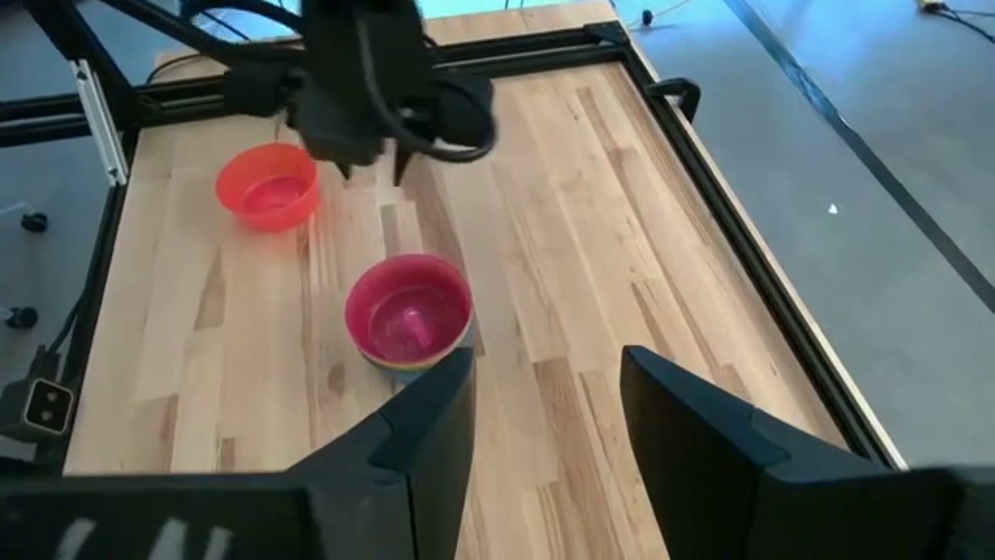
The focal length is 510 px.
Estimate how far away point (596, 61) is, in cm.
82.1
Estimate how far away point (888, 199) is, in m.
1.92
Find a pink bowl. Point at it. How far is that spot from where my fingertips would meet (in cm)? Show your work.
Where the fingertips would meet: pixel (555, 366), depth ≈ 10.9 cm
Pink bowl: pixel (408, 308), depth ≈ 52.0 cm
Forward = object depth - fingertip depth = 52.0 - 10.9 = 41.1 cm
Right of the fingertips ≈ -11.2 cm
Down from the fingertips ≈ 1.0 cm
Distance = √(forward² + right² + down²) = √(41.1² + (-11.2)² + 1.0²) = 42.6 cm
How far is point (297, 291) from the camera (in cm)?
57.4
